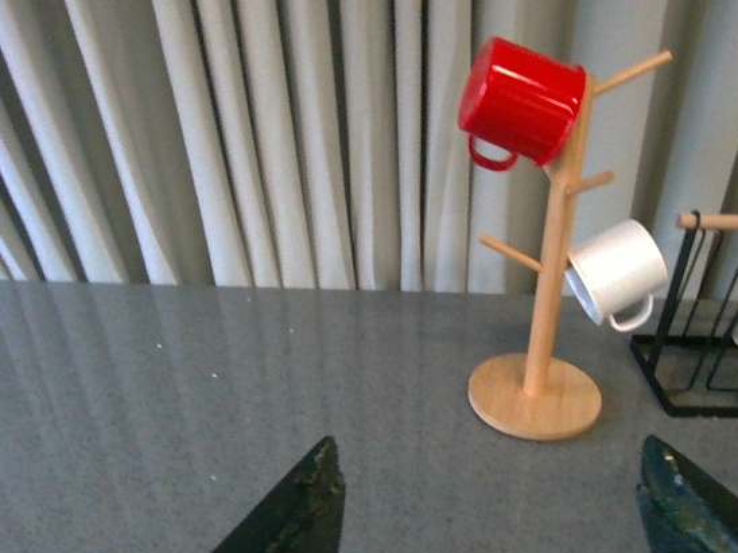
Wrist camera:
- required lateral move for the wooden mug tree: right
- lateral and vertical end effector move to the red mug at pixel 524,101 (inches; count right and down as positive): 2.1, -0.9
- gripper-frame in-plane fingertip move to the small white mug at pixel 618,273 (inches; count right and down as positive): 5.7, 4.3
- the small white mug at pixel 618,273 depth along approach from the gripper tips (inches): 12.9
